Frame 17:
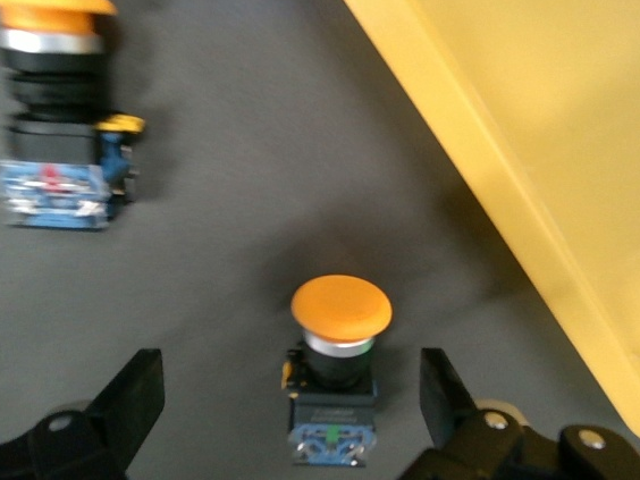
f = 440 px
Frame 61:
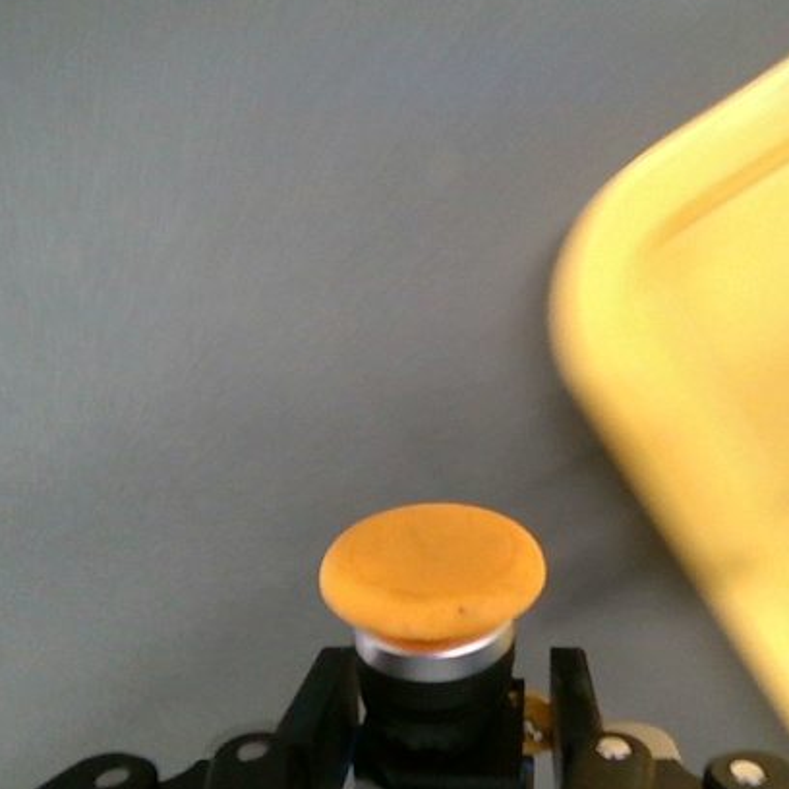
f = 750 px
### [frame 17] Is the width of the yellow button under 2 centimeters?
No.

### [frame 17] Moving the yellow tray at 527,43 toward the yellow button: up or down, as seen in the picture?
Down.

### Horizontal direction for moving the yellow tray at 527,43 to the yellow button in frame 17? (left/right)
Left.

